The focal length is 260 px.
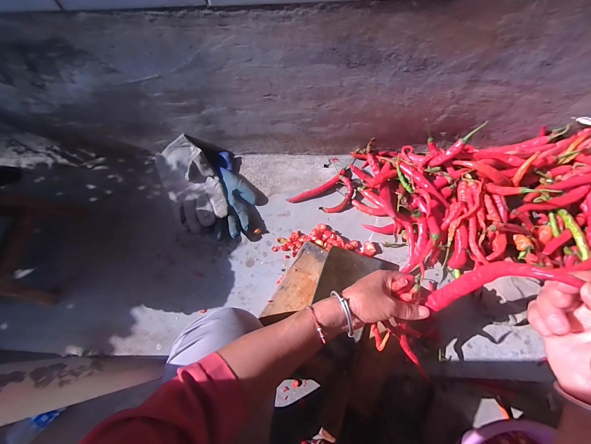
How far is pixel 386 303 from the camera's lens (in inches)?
12.44

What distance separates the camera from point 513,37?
0.369m

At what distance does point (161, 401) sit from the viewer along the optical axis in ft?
0.825

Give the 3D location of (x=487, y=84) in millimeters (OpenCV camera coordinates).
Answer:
(328, -235, 436)

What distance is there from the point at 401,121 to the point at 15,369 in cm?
75.4

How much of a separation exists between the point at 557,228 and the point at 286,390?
0.705 meters

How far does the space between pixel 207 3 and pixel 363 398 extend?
63.9cm

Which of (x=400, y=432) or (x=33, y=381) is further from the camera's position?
(x=400, y=432)

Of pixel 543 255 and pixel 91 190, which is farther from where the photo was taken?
pixel 91 190

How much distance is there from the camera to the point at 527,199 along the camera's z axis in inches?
20.96

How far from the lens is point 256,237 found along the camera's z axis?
55.8 cm

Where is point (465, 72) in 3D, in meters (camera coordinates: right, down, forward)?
(0.279, -0.246, 0.419)

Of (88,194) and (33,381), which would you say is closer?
(33,381)

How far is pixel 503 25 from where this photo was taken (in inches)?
13.93

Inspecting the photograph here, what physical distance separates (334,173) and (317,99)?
181 mm

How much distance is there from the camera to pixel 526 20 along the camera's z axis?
1.142ft

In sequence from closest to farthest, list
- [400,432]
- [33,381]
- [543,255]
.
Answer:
[33,381] → [543,255] → [400,432]

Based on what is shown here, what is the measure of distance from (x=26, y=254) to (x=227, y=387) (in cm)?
60.9

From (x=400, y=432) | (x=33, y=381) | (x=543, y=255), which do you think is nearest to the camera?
(x=33, y=381)

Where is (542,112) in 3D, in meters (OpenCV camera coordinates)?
(0.470, -0.207, 0.484)

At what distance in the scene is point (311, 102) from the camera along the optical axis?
484mm

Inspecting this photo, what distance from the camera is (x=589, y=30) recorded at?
0.356 metres

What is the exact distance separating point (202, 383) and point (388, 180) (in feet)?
1.572
